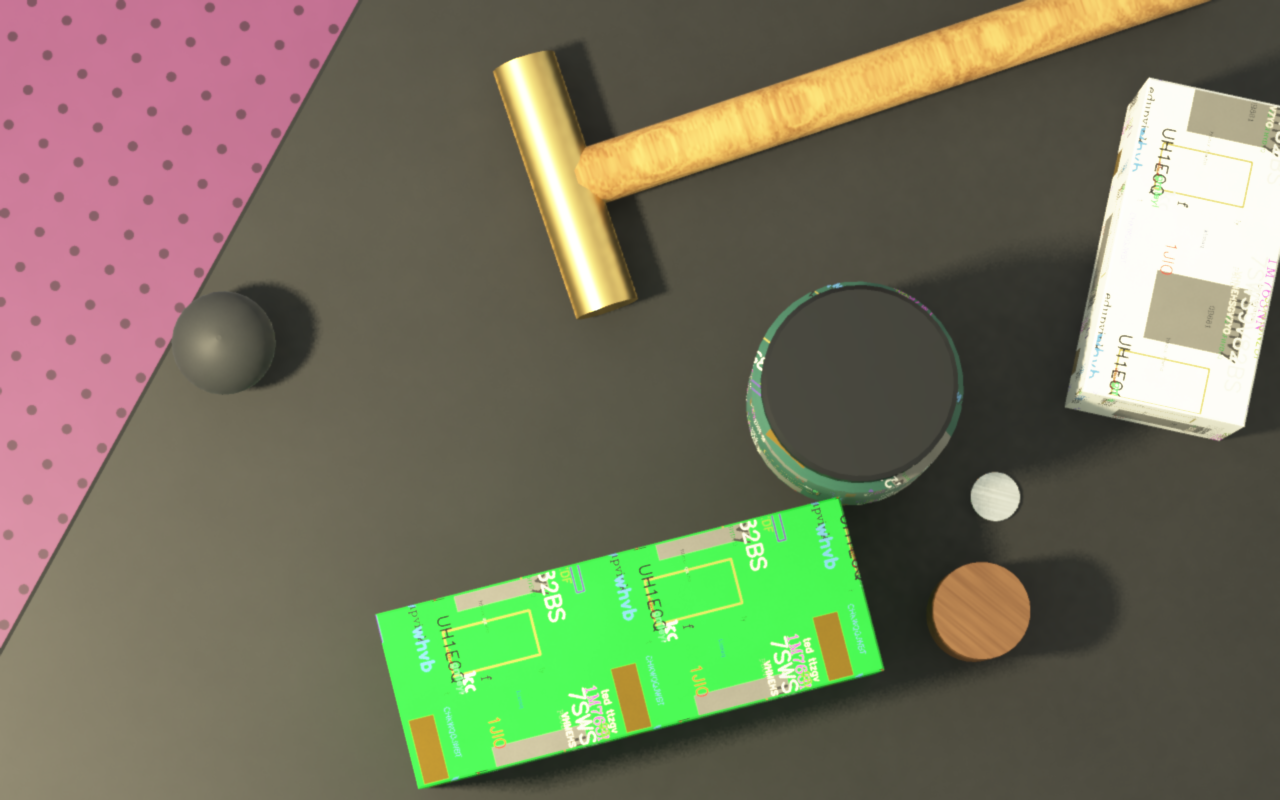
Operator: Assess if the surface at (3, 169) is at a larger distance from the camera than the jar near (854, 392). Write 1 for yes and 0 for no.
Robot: 1
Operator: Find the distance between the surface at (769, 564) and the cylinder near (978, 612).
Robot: 9 centimeters
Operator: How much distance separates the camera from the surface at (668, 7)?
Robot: 182 centimeters
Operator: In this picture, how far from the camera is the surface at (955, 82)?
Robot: 180 centimeters
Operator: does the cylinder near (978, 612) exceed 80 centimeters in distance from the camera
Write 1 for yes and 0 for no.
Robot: 1
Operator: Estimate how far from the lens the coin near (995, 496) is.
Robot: 180 centimeters
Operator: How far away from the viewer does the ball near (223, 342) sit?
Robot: 176 centimeters
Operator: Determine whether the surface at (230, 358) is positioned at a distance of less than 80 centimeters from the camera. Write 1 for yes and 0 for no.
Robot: 0
